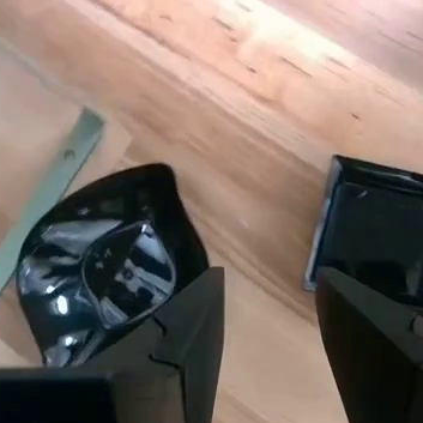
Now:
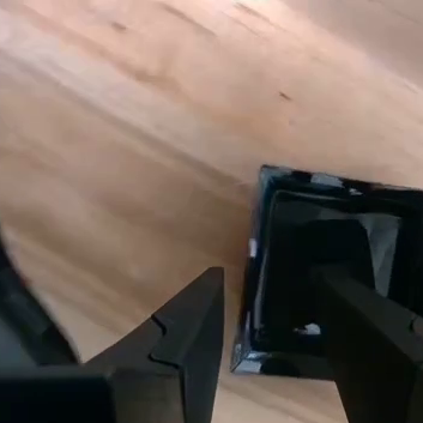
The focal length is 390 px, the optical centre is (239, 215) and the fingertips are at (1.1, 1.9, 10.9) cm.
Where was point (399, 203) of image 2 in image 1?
out of view
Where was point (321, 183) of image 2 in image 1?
[374, 169]
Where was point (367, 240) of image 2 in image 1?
[407, 218]
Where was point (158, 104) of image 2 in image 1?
[273, 119]
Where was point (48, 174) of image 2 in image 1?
[200, 156]
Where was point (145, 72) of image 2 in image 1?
[265, 98]
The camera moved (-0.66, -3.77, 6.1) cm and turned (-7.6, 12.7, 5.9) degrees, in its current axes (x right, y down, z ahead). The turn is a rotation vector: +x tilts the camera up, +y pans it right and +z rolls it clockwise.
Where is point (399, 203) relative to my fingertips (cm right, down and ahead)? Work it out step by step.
In image 1: out of view, so can't triangulate
Depth by eye ≈ 12.0 cm
Right of the camera = (x − centre x) × depth / focal length = (399 − 239) × 12.0 / 390 = 4.9 cm
Down from the camera = (y − centre y) × depth / focal length = (203 − 215) × 12.0 / 390 = -0.4 cm
Offset = (right, down, depth) − fingertips = (4.9, -0.4, 12.0) − (1.1, 1.9, 10.9) = (3.8, -2.3, 1.1) cm
Between the fingers? no
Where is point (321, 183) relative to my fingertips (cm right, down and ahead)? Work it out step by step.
In image 1: (374, 169)
Lens distortion: small
Without the rotation = (374, 169) rotated by (7.6, -12.7, -5.9) degrees = (277, 110)
Parallax in y = 110 − 183 = -73 px
Pixels from centre = 110 − 215 = -105 px
Depth = (focal length × move down − pixels from centre × move ahead) / parallax = (390 × (-3.77) − (-105) × 6.1) / (-73) = (-1470.3 − (-640.5)) / (-73) = -829.8 / (-73) = 11.4 cm
Right of the camera = (x − centre x) × depth / focal length = (321 − 239) × 11.4 / 390 = 2.4 cm
Down from the camera = (y − centre y) × depth / focal length = (183 − 215) × 11.4 / 390 = -0.9 cm
Offset = (right, down, depth) − fingertips = (2.4, -0.9, 11.4) − (1.1, 1.9, 10.9) = (1.3, -2.8, 0.5) cm
Between the fingers? no
